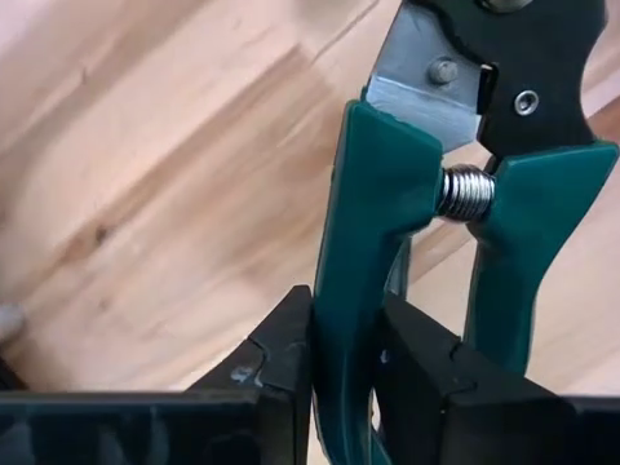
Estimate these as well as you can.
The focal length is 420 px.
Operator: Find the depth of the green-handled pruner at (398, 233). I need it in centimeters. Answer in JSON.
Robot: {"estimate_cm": 8.5}
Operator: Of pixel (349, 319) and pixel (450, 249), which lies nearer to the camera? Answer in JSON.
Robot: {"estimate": "pixel (349, 319)"}
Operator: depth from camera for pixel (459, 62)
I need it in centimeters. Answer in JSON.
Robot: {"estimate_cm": 8.2}
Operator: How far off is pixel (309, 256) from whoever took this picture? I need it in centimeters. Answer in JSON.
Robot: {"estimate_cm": 19.4}
